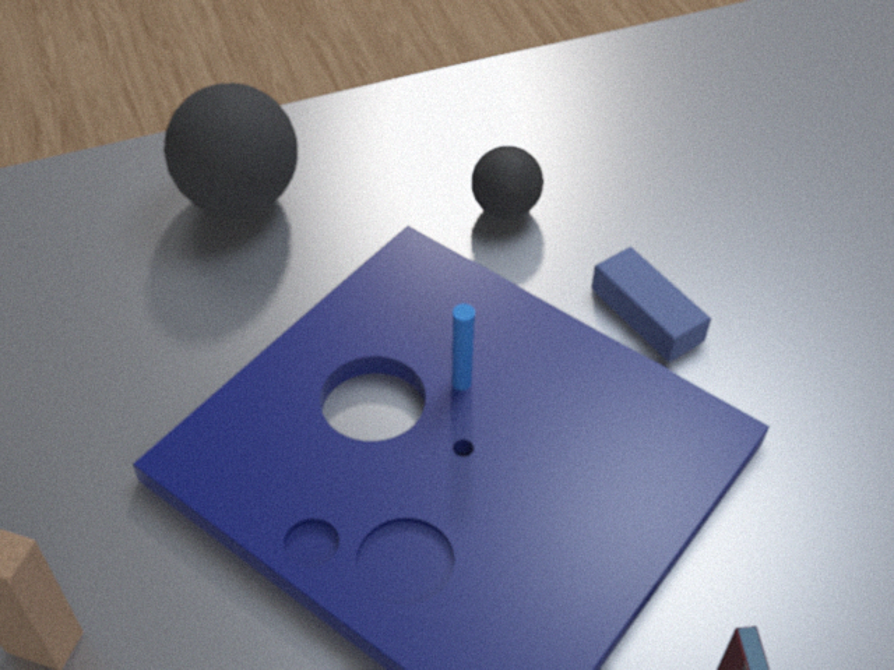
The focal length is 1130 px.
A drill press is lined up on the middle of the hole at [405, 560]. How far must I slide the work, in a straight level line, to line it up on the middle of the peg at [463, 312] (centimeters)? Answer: 9.5
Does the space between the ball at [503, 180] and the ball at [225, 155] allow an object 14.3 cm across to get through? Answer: no
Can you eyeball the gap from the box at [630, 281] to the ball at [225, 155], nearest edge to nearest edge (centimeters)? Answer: 16.4
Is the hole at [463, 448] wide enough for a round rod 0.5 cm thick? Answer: yes
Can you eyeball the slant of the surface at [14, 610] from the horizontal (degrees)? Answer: 90
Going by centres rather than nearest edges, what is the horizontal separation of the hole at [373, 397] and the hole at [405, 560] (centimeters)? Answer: 8.5
